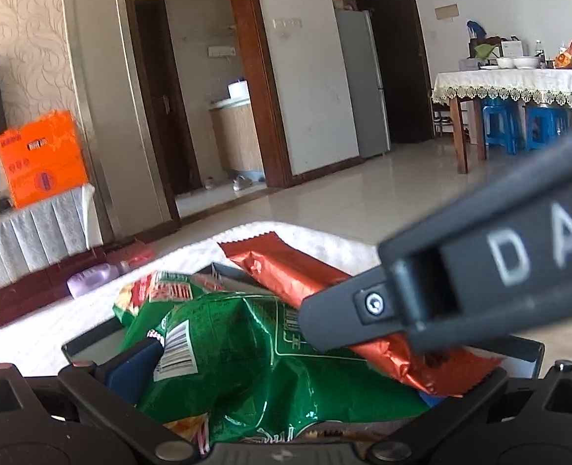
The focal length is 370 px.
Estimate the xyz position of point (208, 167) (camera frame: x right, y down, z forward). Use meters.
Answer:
(-0.817, -0.686, 3.786)

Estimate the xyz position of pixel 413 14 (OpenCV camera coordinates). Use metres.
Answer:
(1.564, -2.722, 3.786)

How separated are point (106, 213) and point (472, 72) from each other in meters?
2.557

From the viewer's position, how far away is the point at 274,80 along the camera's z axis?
2.674m

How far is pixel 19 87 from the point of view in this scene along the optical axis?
1.613 m

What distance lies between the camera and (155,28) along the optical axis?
3.148 m

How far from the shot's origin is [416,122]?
13.896 ft

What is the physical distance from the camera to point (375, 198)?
7.565 feet

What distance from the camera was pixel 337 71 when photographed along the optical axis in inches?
120.31

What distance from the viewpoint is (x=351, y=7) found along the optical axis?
3109 millimetres

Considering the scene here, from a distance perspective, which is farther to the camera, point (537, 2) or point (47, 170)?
point (537, 2)

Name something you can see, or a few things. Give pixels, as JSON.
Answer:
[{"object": "green bag", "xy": [245, 355]}]

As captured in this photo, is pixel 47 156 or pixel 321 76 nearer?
pixel 47 156

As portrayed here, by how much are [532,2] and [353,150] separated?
268.4cm

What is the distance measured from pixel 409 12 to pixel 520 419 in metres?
4.901

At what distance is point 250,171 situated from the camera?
3480mm

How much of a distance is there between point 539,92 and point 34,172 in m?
2.916

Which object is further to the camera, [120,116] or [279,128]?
[279,128]
